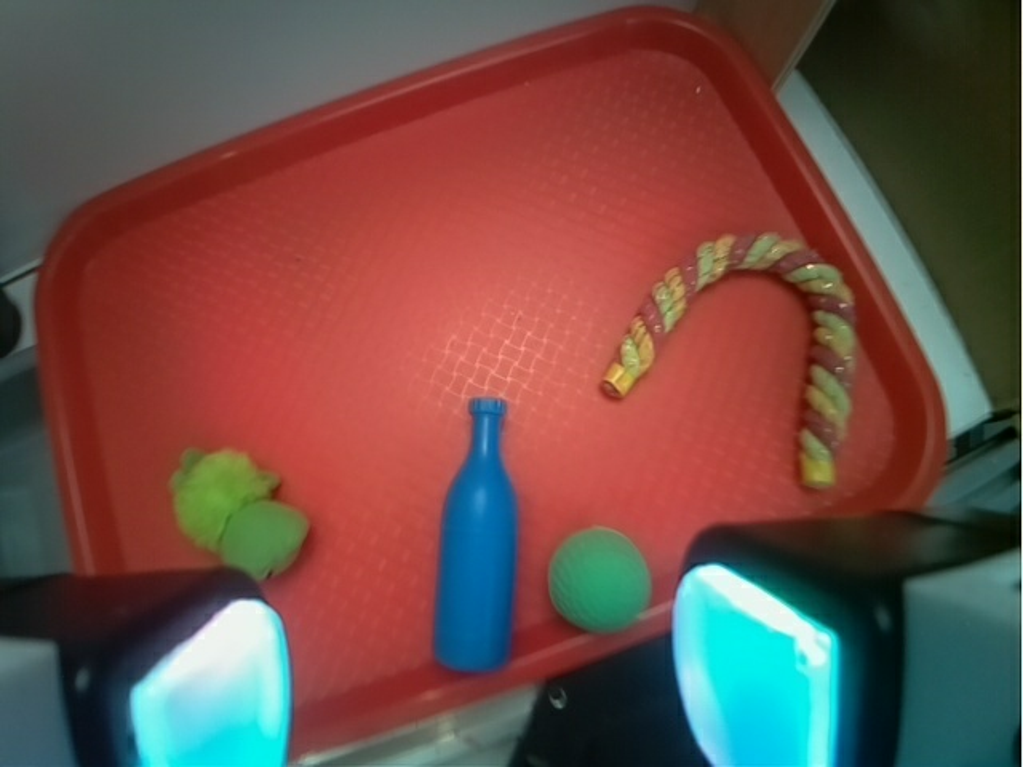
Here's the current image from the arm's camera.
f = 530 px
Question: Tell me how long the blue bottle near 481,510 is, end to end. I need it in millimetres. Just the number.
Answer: 110

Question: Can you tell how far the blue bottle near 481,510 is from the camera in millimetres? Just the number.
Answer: 218

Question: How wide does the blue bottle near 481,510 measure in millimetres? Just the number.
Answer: 31

